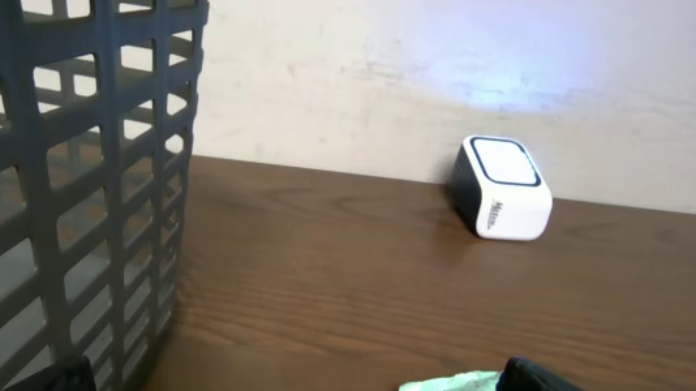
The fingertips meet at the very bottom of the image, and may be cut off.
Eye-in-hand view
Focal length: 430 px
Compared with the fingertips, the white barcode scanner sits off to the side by 232 millimeters to the right.
